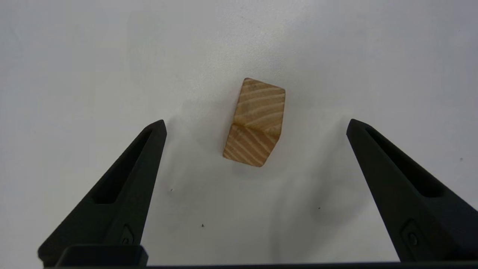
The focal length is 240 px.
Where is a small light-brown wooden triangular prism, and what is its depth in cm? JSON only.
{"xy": [256, 127], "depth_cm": 11.8}
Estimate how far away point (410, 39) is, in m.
0.14
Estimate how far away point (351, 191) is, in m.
0.15
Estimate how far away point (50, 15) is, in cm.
13.0
